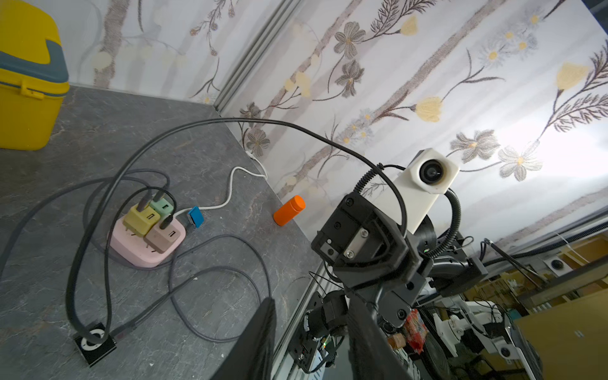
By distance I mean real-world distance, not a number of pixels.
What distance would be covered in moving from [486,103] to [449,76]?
0.127 meters

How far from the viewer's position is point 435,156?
191mm

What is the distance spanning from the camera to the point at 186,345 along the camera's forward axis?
0.364 metres

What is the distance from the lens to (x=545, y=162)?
60.4 centimetres

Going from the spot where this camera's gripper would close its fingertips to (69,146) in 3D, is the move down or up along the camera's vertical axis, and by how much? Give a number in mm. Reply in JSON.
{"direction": "up", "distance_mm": 122}

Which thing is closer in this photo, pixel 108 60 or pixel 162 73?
pixel 108 60

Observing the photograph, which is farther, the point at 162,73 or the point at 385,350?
the point at 162,73

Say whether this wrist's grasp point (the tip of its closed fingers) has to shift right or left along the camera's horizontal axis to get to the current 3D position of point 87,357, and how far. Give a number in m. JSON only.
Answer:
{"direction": "left", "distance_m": 0.286}

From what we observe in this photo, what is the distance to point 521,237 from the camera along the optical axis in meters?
0.661

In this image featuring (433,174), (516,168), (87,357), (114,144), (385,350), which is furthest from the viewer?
(516,168)

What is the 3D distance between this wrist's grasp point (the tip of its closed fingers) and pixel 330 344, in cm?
53.0

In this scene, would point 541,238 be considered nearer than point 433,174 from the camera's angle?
No

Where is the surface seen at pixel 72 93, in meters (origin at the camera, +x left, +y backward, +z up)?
(0.508, -0.455, 0.189)

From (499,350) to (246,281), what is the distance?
78.3cm

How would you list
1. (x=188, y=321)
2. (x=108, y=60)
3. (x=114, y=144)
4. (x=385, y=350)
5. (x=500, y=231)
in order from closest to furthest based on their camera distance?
1. (x=385, y=350)
2. (x=188, y=321)
3. (x=114, y=144)
4. (x=108, y=60)
5. (x=500, y=231)

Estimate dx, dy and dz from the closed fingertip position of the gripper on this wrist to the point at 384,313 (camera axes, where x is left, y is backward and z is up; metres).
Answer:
(-0.064, -0.084, -0.050)

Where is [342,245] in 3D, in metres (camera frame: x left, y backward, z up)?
(-0.031, -0.194, -0.050)

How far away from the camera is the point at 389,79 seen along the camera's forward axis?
2.256 feet

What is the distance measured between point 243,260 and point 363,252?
0.450 meters

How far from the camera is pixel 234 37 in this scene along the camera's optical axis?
716 millimetres

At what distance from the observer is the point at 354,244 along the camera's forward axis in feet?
0.607

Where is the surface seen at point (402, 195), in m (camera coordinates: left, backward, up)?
(-0.088, -0.201, -0.007)

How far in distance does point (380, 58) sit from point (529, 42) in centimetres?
37.5

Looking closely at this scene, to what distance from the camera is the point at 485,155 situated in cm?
64.8

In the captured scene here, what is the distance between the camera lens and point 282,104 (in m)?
0.830

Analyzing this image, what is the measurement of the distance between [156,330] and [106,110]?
47.2 cm

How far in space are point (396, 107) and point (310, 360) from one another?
723 millimetres
